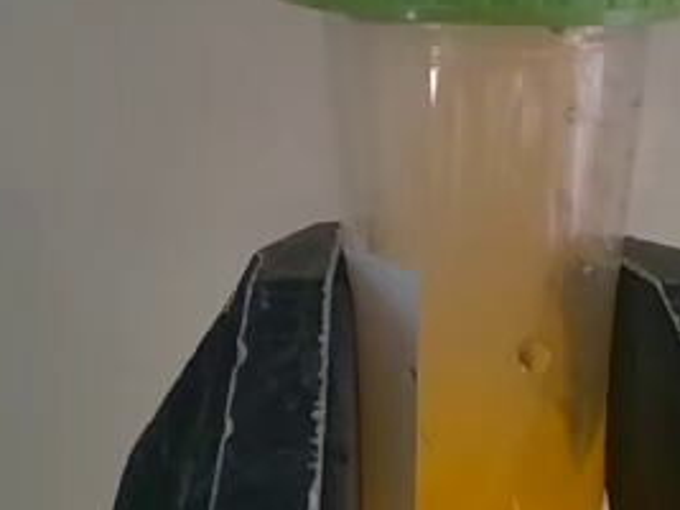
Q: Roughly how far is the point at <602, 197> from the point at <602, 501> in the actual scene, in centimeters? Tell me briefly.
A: Straight-line distance, the point at <602, 197> to the point at <602, 501>: 2.9cm.
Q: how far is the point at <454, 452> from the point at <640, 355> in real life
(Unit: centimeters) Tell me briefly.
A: The straight-line distance between the point at <640, 355> and the point at <454, 452> is 1.7cm.
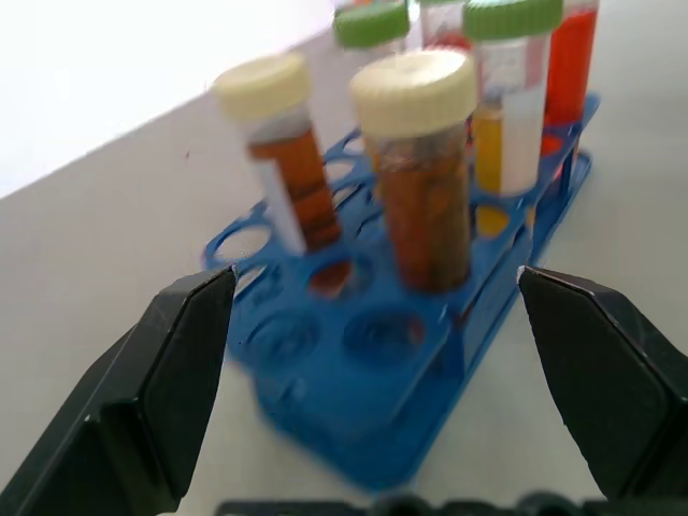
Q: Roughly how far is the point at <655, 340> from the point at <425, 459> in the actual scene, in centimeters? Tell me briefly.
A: Straight-line distance, the point at <655, 340> to the point at <425, 459>: 10.9cm.
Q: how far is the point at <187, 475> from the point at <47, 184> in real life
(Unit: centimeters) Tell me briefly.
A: The straight-line distance between the point at <47, 184> and the point at <187, 475> is 55.7cm.
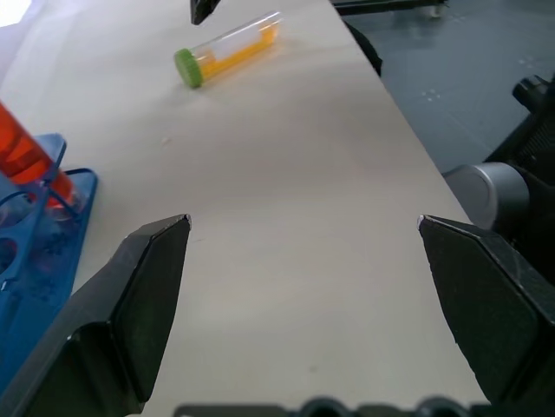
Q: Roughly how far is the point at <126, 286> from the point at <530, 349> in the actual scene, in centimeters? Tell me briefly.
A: Straight-line distance, the point at <126, 286> to the point at <530, 349>: 7.4cm.
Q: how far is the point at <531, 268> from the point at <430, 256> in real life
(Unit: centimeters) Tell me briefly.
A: The straight-line distance between the point at <430, 256> and the point at <531, 268> is 3.0cm.
